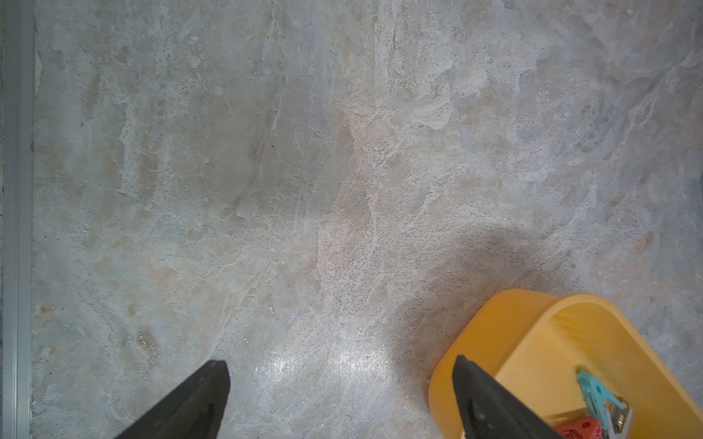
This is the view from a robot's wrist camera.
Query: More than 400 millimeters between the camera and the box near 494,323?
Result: No
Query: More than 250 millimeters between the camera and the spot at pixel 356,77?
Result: No
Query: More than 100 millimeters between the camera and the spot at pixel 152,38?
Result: Yes
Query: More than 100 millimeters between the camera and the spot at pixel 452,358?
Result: Yes
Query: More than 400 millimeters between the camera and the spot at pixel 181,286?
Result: No
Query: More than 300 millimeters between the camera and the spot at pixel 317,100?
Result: No
